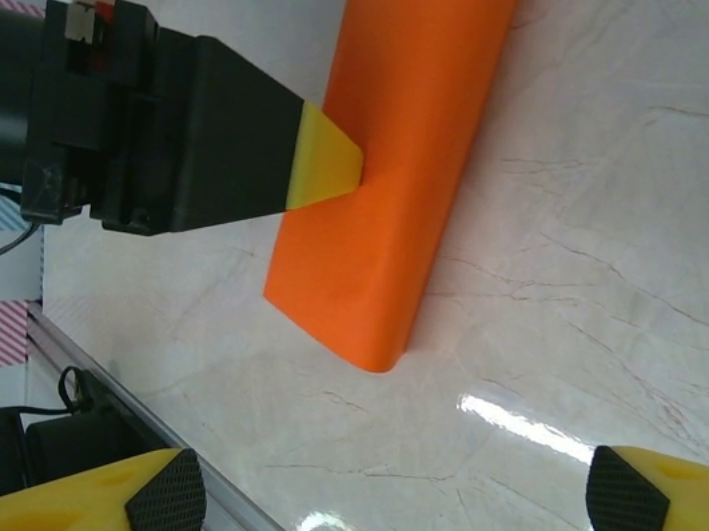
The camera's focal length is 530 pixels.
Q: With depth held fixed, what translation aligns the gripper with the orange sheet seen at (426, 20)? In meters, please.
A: The planar move that aligns the end effector with the orange sheet is 0.01 m right and 0.07 m up.
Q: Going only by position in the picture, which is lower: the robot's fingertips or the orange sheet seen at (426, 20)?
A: The robot's fingertips are lower in the picture.
